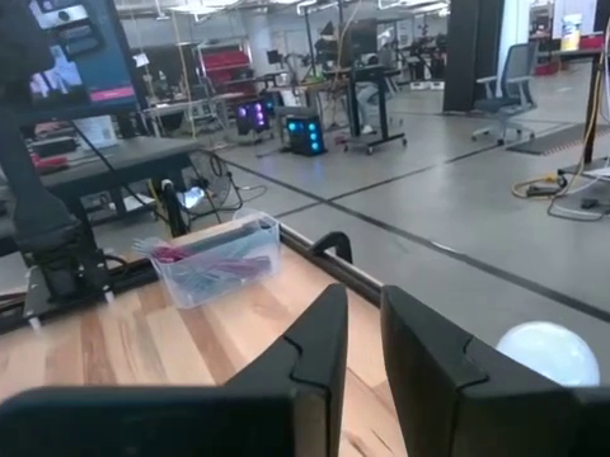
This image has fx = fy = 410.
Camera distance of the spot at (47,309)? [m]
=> 0.641 m.
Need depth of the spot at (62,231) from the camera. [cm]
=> 63.8 cm.
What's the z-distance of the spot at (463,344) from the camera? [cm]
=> 7.0 cm.
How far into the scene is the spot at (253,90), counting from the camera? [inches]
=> 220.4 in.
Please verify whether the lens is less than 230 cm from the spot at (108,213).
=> No.
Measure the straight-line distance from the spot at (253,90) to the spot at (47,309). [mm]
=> 5345 mm.
